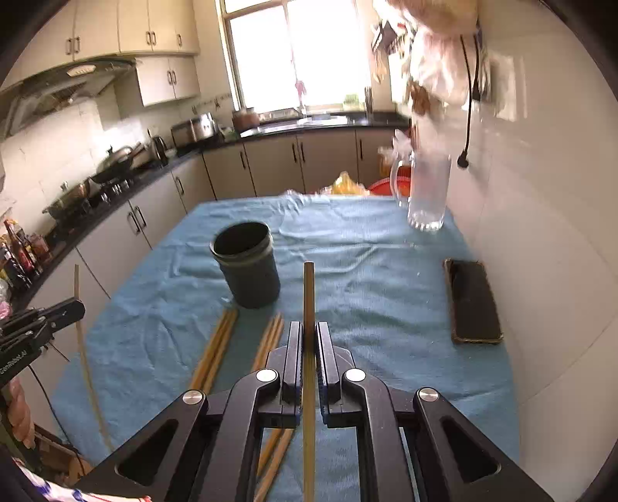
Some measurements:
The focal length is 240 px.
(1) In this photo, with respect to the dark phone, does the dark cup appear left or right?
Solution: left
(2) is a 7 inches opening between the fingers wide enough for the dark cup?
Solution: yes
